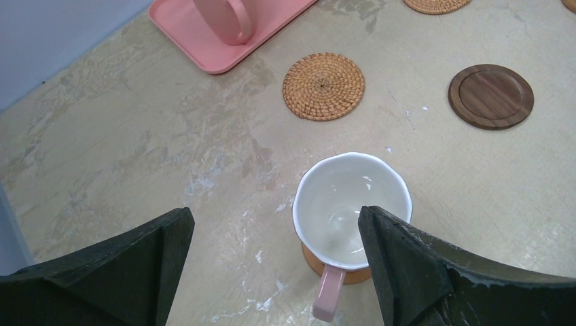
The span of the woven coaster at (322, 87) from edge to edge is 107 millimeters.
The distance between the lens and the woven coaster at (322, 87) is 382 millimeters.
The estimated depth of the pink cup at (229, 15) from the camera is 373 millimeters.
